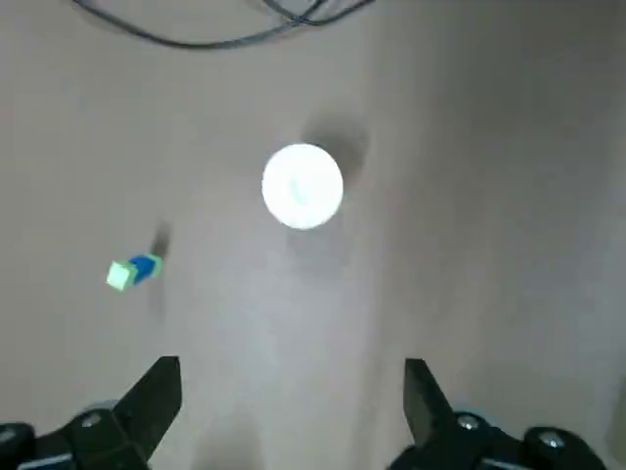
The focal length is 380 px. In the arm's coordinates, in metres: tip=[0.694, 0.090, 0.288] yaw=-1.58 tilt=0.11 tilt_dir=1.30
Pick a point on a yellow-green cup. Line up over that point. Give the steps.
Yellow-green cup: at (302, 186)
Spot straight below the gripper: (337, 259)
Gap right in the image: about -0.025 m
Gap up in the image: about 0.080 m
Image right, in the arm's axes = (cos(yaw), sin(yaw)) = (cos(-1.58), sin(-1.58)) = (-0.009, -1.000)
Image up, in the arm's axes = (-sin(yaw), cos(yaw)) = (1.000, -0.009)
Move = gap right * image right + gap up * image up = -0.025 * (-0.009, -1.000) + 0.080 * (1.000, -0.009) = (0.080, 0.024) m
Target = tip + move = (0.694, 0.090) + (0.080, 0.024) = (0.774, 0.114) m
Length of the move = sqrt(0.080^2 + 0.024^2) = 0.084 m
Lined up before moving (within 0.02 m)? 0.084 >= 0.02, so no
